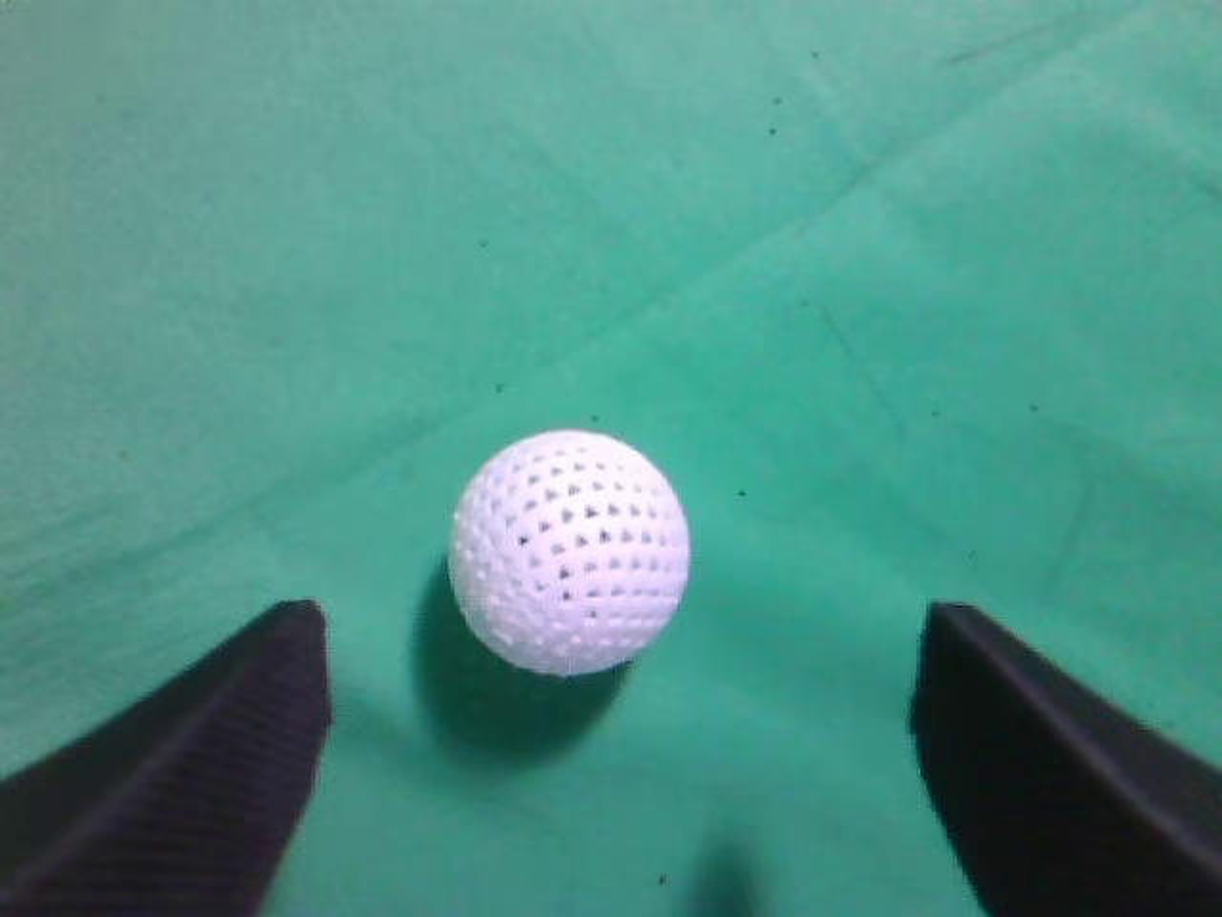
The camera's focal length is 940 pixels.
Is the white dimpled ball's width under 2 inches? Return a boolean. true
So how far away from us is the white dimpled ball in this picture in inches? Roughly is fine. 5 inches
